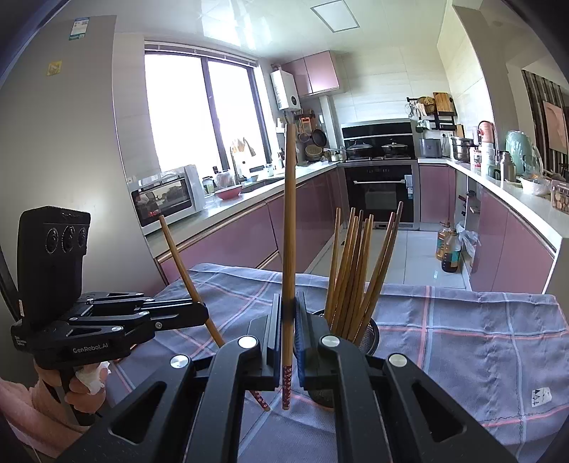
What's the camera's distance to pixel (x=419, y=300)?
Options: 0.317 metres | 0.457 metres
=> 0.317 metres
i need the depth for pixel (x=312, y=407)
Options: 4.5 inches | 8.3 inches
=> 8.3 inches
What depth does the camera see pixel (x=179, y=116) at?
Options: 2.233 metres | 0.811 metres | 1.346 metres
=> 1.346 metres
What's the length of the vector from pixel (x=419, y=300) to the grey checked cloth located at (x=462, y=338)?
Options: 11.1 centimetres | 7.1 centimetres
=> 11.1 centimetres
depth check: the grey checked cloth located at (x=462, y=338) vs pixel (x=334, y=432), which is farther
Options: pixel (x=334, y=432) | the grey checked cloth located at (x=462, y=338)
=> the grey checked cloth located at (x=462, y=338)
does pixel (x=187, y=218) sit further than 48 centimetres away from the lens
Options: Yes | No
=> Yes
